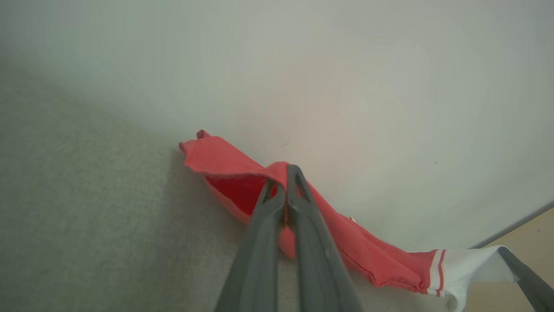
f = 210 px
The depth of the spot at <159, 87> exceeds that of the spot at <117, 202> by 0.184 meters.
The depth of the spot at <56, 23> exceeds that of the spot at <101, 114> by 0.066 meters.
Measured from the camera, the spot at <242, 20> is 0.278 meters away.
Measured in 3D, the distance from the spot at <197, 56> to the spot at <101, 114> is 0.167 meters.
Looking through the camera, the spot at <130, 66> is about 0.282 meters away.
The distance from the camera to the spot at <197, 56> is 0.293 meters.
